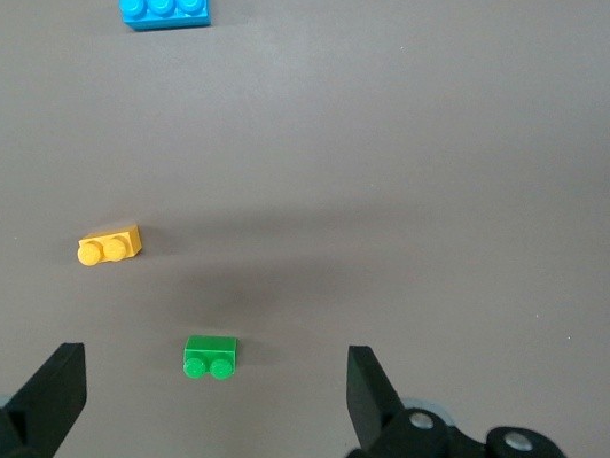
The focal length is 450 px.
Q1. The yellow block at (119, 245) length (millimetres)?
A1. 72

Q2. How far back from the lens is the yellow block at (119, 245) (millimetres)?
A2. 517

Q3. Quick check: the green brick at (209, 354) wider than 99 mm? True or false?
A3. False.

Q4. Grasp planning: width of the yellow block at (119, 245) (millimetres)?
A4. 36

